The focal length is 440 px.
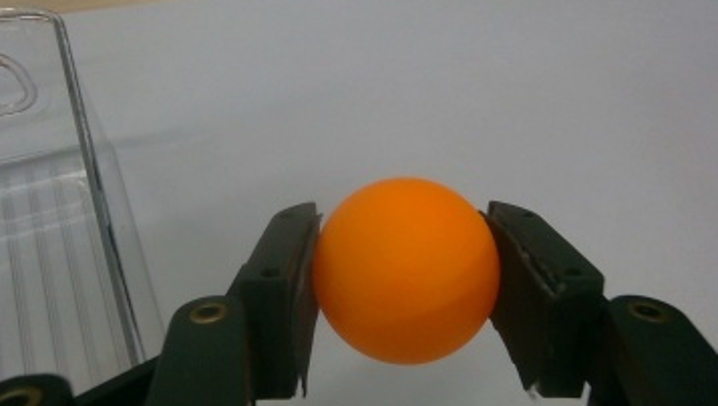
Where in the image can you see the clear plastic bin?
[25, 212]

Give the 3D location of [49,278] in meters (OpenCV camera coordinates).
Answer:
(-0.132, 0.032, 0.184)

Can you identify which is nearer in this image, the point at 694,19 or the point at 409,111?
the point at 409,111

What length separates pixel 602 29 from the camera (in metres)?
0.364

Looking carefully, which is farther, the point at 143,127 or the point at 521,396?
the point at 143,127

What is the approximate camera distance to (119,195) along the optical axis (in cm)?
21.0

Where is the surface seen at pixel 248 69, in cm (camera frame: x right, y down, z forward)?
(-6.8, -8.2, 26.9)

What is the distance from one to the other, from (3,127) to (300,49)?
0.550ft

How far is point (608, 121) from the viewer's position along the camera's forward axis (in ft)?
0.994

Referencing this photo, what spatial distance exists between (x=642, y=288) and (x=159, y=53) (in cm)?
30.7

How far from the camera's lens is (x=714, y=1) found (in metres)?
0.425

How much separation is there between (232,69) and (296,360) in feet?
0.753

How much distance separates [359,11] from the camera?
317 mm

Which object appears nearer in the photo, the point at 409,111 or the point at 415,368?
the point at 415,368

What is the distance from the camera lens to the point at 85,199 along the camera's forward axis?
8.10 inches

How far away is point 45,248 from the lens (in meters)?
0.191

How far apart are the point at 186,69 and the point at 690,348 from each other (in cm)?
26.9

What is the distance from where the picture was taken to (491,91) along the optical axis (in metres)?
0.297
